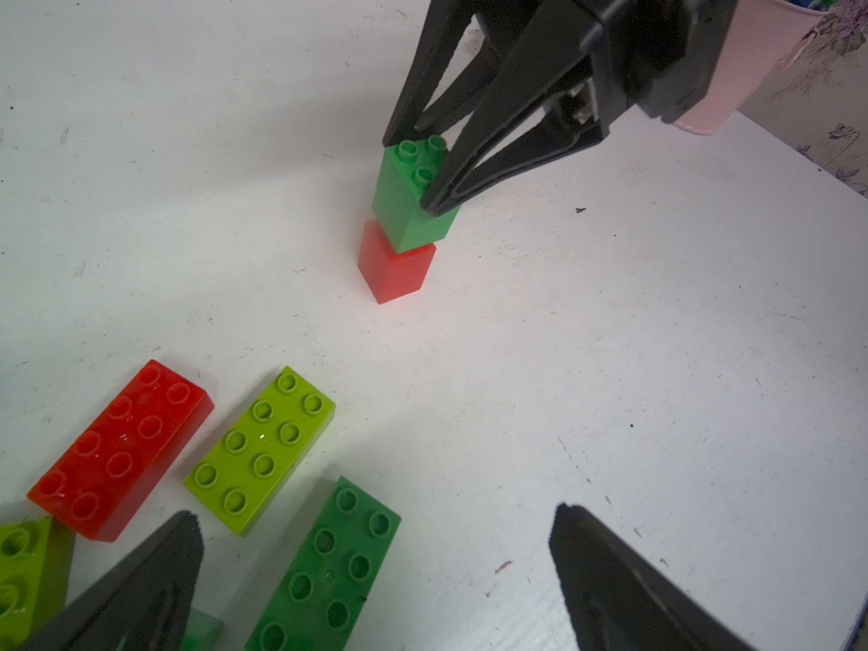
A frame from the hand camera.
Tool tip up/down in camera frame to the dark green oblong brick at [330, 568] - down
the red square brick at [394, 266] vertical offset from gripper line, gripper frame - up 2.1 centimeters
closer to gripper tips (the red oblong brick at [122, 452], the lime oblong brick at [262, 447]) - the lime oblong brick
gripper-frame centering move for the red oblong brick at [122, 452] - left 10.5 centimeters and down 2.3 centimeters
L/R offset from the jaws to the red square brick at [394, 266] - right 0.7 centimeters
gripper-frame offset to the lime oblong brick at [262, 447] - left 5.3 centimeters, down 3.2 centimeters and forward 5.8 centimeters
